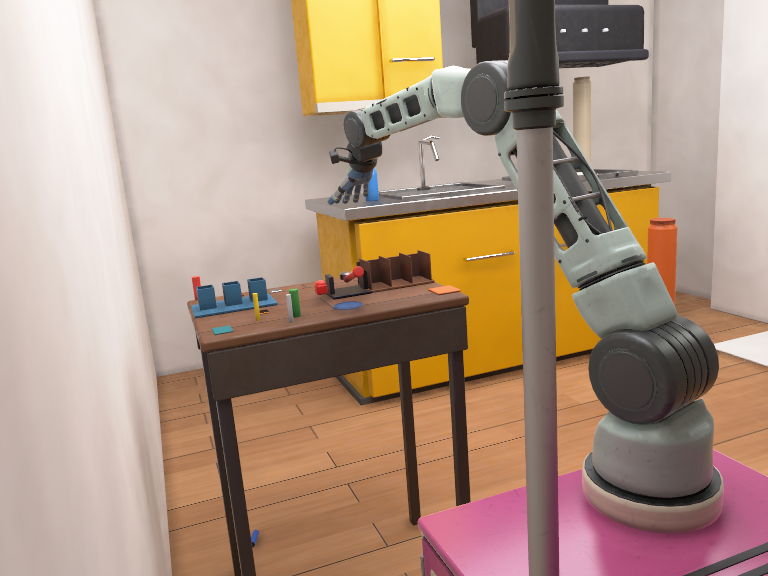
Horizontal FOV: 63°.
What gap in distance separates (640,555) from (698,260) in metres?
3.766

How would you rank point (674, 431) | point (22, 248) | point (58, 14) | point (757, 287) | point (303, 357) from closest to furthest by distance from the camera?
point (22, 248) < point (674, 431) < point (58, 14) < point (303, 357) < point (757, 287)

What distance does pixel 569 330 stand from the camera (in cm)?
310.6

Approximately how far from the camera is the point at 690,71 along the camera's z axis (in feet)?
12.922

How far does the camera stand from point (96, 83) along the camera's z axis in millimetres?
2041

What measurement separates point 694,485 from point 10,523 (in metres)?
0.809

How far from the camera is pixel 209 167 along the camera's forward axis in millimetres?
3322

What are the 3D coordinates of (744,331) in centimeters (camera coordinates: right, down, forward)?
(196.5, 23.7, 341.6)

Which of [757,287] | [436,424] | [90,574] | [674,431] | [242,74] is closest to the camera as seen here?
[90,574]

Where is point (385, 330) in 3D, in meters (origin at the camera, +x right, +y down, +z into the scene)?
(0.003, 0.093, 1.375)

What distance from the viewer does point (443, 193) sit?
2804 mm

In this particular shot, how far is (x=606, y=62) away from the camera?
3.201 meters

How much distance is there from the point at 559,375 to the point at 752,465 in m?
0.997

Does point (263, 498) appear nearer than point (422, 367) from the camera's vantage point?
Yes

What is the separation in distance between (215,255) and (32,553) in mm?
3155

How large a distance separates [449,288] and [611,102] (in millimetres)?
3227

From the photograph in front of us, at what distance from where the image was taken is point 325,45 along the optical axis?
8.903 ft

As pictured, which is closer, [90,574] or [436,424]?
[90,574]

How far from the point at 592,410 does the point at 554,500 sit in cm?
212.5

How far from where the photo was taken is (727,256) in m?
3.679

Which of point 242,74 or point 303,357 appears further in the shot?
point 242,74

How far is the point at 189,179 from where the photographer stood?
3297 mm

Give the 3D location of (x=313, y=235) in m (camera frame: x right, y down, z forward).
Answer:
(-0.404, -0.301, 3.594)
